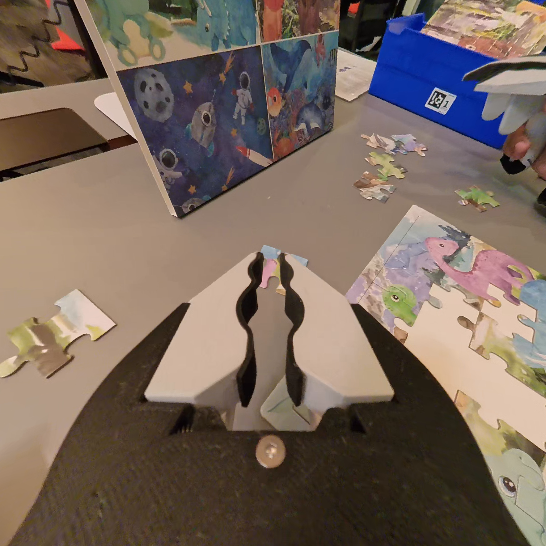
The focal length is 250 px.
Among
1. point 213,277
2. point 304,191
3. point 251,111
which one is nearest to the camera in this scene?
point 213,277

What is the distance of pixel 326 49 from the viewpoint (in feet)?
1.059

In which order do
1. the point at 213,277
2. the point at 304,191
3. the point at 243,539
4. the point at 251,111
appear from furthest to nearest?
the point at 304,191 > the point at 251,111 > the point at 213,277 > the point at 243,539

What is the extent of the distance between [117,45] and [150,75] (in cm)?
2.2

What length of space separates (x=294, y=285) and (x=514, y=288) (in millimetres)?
282

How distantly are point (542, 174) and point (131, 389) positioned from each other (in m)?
0.492

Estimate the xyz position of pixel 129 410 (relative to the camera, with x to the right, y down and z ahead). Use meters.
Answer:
(-0.035, 0.034, 0.060)

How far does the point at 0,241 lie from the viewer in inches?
8.05

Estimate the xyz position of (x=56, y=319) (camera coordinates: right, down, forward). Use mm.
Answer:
(-150, 33, 173)

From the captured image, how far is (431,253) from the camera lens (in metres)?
0.267

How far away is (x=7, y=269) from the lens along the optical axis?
191 mm

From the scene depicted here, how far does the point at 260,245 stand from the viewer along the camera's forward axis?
24.2cm

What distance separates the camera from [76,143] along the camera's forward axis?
292 mm

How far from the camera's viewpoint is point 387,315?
214 millimetres

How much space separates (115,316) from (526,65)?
1.557 ft

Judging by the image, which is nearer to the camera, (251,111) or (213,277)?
(213,277)

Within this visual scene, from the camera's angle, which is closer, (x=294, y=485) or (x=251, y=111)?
(x=294, y=485)

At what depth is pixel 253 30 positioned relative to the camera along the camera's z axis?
23.8 centimetres

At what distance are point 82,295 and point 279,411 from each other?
0.166 m

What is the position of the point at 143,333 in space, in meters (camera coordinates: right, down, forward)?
(-0.092, 0.044, 0.177)

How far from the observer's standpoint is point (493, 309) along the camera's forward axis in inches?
9.19

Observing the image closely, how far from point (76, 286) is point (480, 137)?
2.084ft
